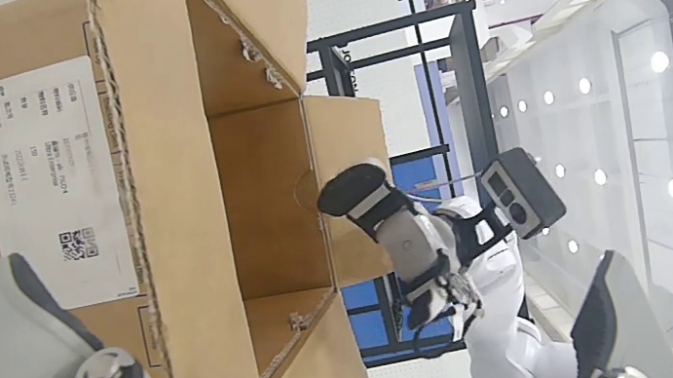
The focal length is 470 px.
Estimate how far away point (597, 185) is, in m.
6.082
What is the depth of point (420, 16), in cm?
104.1
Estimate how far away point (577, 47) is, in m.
5.891
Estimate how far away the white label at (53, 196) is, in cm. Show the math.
True size ≈ 12.8 cm
Edges: (26, 71), (77, 307)
Size in the image = √((77 − 26)² + (307 − 71)²) = 241 px
Depth = focal length × true size ÷ size in the image = 470 × 12.8 ÷ 241 = 25.0 cm
